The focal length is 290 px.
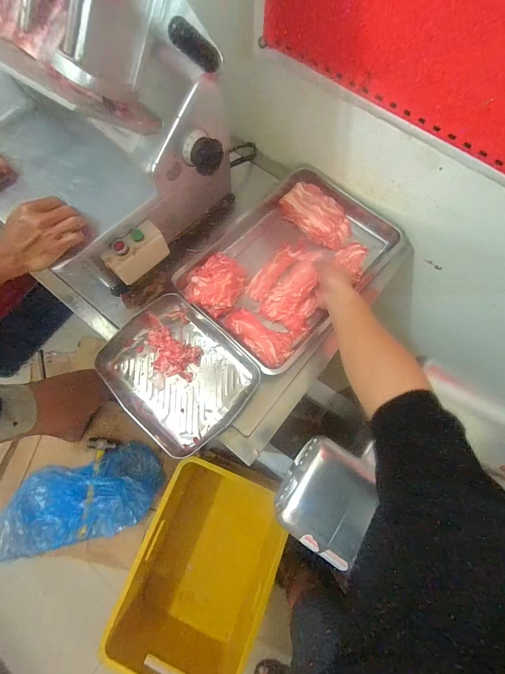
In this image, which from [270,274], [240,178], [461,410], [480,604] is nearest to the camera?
[480,604]

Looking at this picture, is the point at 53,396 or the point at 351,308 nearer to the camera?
the point at 351,308

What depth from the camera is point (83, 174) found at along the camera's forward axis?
1.798ft

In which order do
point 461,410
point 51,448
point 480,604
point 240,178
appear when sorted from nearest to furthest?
point 480,604 → point 461,410 → point 240,178 → point 51,448

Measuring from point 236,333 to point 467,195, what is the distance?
1.785 feet

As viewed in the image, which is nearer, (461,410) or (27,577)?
(461,410)

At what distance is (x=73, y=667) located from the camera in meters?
1.092

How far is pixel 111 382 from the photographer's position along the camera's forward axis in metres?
0.648

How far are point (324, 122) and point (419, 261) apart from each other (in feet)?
1.377

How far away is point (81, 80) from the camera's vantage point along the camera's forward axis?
0.333 meters

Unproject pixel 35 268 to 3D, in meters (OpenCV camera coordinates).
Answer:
(-0.359, -0.113, 0.488)

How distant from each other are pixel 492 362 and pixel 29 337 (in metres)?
1.875

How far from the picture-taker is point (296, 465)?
1.670 ft

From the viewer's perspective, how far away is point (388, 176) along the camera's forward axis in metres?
0.669

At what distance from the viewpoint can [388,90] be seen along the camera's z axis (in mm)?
524

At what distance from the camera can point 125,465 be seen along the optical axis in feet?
4.192

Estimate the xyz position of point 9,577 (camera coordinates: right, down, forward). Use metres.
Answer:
(-0.987, 0.973, 1.195)

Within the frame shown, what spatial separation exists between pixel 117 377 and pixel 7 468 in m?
1.126

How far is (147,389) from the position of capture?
2.106 ft

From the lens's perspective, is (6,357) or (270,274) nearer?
(270,274)

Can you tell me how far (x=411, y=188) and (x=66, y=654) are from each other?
6.282 feet

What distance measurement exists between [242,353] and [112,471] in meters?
1.013

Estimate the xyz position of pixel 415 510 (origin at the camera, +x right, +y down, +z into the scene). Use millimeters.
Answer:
(200, 213, 363)
